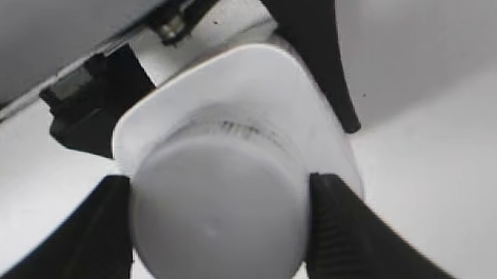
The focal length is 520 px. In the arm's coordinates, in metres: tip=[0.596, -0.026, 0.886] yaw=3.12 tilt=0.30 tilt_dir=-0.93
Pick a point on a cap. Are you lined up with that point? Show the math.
Cap: pixel (217, 226)
Going straight down, the gripper lands at: (221, 214)
Gap right in the image ≈ 0.003 m
Gap up in the image ≈ 0.007 m (as if seen from straight overhead; perspective puts the point's pixel below the landing spot)
Image right, in the arm's axes = (cos(yaw), sin(yaw)) = (cos(3.12), sin(3.12)) = (-1.000, 0.022)
Image up, in the arm's axes = (-sin(yaw), cos(yaw)) = (-0.022, -1.000)
Move = gap right * image right + gap up * image up = 0.003 * (-1.000, 0.022) + 0.007 * (-0.022, -1.000) = (-0.003, -0.007) m
New position = tip + move = (0.596, -0.026) + (-0.003, -0.007) = (0.593, -0.033) m
Distance to move = sqrt((-0.003)^2 + (-0.007)^2) = 0.008 m
Lined up (within 0.02 m)? 0.008 < 0.02, so yes
